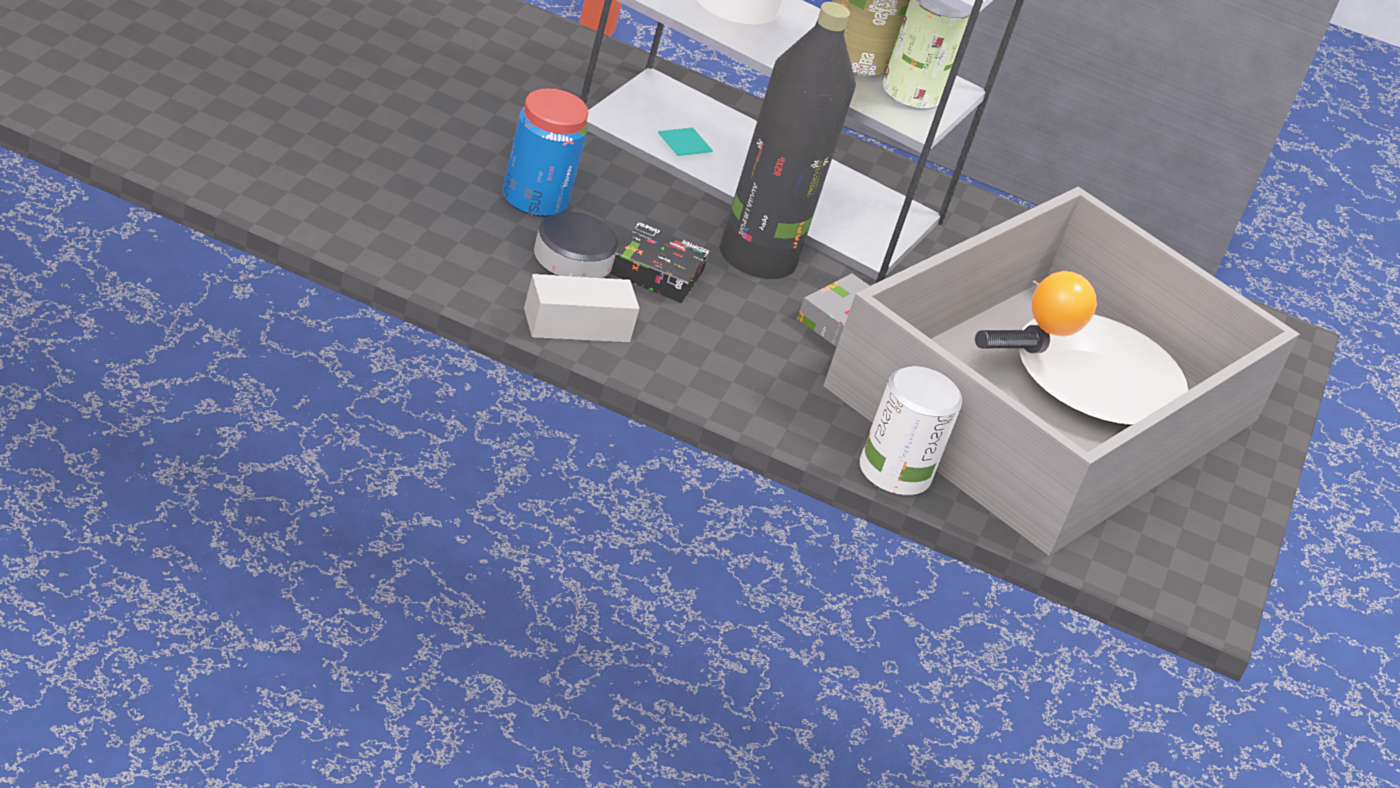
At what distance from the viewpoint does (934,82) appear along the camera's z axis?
2.647m

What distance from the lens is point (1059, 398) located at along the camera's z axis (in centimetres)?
258.1

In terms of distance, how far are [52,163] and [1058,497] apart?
3.554 feet

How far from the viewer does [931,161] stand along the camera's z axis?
14.794 feet

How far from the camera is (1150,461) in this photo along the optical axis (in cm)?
248.4

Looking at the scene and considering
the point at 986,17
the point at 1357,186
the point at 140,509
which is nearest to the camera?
the point at 140,509

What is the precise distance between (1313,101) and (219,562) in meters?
2.744

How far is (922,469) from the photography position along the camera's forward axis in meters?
2.412

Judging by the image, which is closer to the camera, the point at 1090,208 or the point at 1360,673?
the point at 1090,208

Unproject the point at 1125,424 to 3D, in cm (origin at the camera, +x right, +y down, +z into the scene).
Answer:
(44.9, 3.2, 261.7)

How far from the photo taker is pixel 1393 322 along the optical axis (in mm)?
4469

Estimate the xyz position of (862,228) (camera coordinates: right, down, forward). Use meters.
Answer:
(0.182, -0.185, 2.776)

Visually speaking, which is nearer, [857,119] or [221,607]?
[857,119]

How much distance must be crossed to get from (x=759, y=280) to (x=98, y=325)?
1.310 meters

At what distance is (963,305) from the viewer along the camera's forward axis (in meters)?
2.667

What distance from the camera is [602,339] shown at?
98.88 inches

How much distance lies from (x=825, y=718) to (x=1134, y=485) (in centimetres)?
93.0
